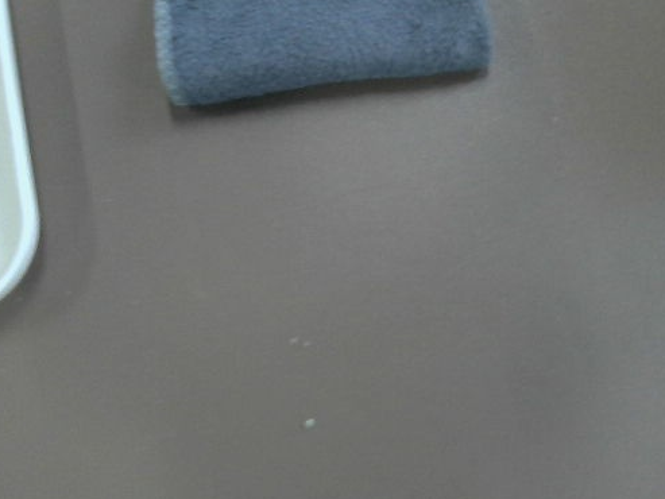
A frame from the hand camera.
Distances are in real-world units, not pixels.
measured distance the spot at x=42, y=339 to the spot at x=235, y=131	106 mm.
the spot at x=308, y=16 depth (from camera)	230 mm.
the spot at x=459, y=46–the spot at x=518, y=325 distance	101 mm.
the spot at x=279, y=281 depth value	228 mm.
